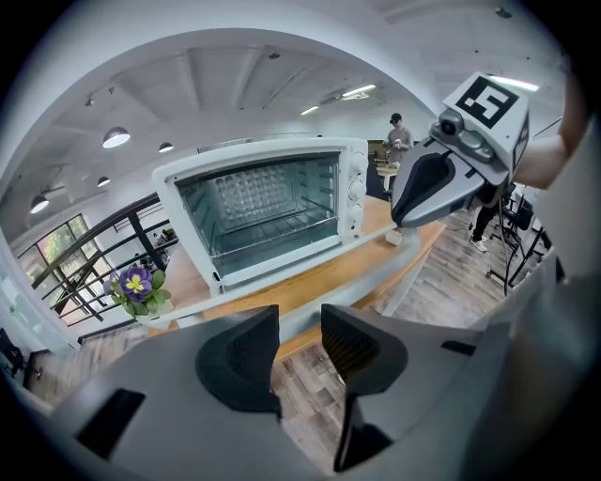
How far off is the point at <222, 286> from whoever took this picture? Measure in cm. 27.0 cm
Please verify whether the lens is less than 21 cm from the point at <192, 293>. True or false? false
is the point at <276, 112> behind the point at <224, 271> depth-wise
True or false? true
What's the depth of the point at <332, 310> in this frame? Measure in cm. 8.6 cm
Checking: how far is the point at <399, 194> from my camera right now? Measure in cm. 13.7 cm
